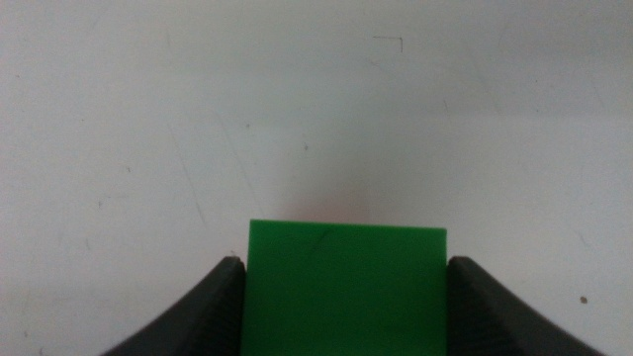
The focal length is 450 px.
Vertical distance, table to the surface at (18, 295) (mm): 0
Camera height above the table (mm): 191
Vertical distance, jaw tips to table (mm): 70
